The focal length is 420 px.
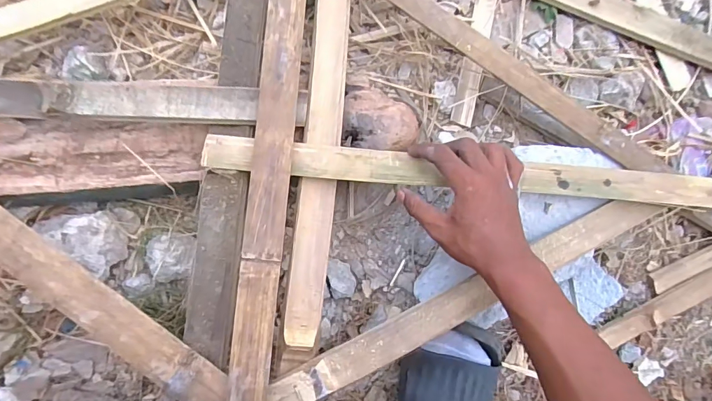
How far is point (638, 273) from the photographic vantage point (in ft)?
1.72

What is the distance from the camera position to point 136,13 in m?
0.47

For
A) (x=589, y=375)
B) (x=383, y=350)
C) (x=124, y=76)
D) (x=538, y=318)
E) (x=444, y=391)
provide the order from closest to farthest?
(x=589, y=375) < (x=538, y=318) < (x=383, y=350) < (x=444, y=391) < (x=124, y=76)

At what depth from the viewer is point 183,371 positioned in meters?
0.35

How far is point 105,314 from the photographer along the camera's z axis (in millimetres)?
352

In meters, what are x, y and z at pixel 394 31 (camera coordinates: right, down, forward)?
(0.045, -0.193, 0.495)

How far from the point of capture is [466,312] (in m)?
0.40

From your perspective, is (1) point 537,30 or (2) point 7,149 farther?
(1) point 537,30

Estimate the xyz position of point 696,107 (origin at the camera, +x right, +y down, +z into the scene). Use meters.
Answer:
(0.438, -0.119, 0.536)

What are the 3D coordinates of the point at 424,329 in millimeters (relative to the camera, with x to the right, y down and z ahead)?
(64, 121, 387)

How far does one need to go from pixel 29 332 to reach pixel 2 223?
0.15 m

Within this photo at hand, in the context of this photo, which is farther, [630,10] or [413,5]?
[630,10]

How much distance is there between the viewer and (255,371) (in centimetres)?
34.6

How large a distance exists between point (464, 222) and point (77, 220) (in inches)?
14.90

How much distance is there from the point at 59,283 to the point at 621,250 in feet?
1.98

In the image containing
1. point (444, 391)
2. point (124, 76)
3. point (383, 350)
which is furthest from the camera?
point (124, 76)

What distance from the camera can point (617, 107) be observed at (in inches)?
20.53

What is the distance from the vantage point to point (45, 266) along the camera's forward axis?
354mm

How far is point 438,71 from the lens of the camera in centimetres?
51.5

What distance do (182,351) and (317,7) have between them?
360 millimetres

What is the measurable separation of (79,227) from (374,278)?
0.31m

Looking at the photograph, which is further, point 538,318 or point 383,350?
point 383,350

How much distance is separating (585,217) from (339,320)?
287 mm
